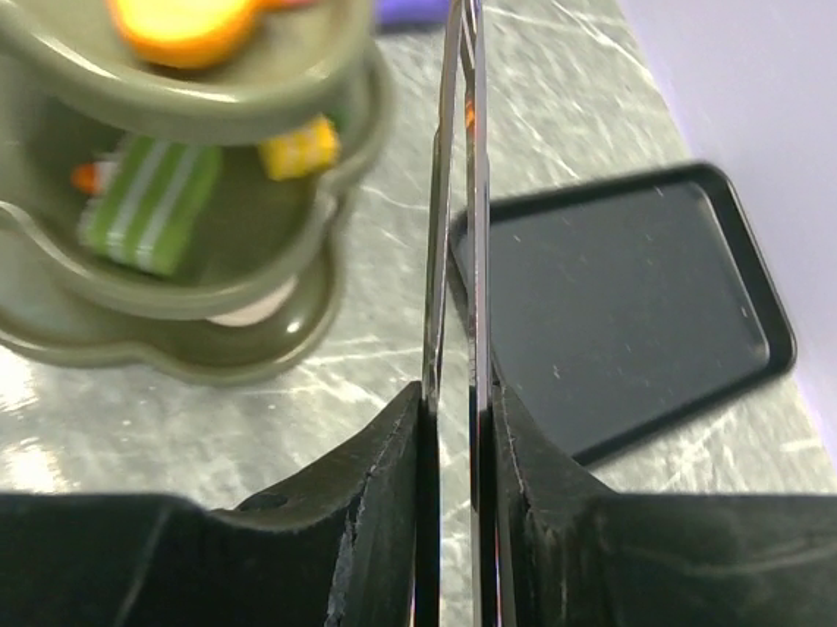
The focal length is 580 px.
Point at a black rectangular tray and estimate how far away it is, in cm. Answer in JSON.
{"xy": [631, 314], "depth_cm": 55.3}
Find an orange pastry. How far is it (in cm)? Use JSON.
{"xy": [191, 6], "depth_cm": 16.8}
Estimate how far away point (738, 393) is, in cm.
57.4
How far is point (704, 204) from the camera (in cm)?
62.6
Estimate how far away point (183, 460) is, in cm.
38.0
